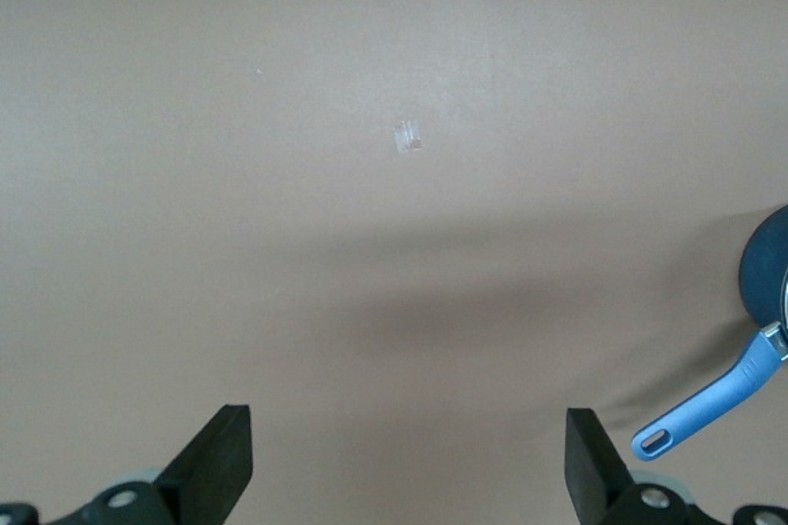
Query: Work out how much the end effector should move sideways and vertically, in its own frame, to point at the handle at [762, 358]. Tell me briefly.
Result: Shift 11.7 inches to the right and 3.7 inches down.
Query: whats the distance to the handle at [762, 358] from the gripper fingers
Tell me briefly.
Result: 17.2 inches.
